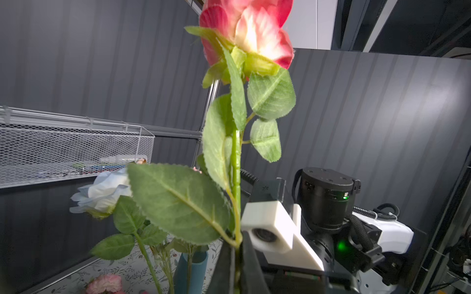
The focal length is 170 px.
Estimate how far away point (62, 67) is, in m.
0.400
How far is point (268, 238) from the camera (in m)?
0.116
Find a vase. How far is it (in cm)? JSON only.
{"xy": [200, 257], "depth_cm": 45.5}
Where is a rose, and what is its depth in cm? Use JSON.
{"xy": [97, 197], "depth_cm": 21.6}
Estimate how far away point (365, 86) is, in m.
0.622
